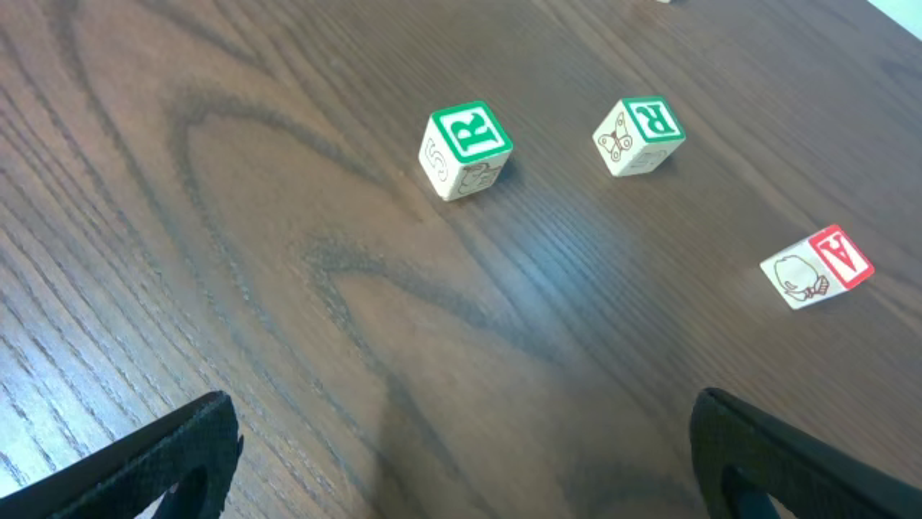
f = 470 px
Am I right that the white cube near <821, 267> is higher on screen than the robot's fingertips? Yes
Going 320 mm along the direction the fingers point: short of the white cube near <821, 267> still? No
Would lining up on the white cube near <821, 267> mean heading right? Yes
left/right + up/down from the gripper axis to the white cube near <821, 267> Right 181 mm / down 29 mm
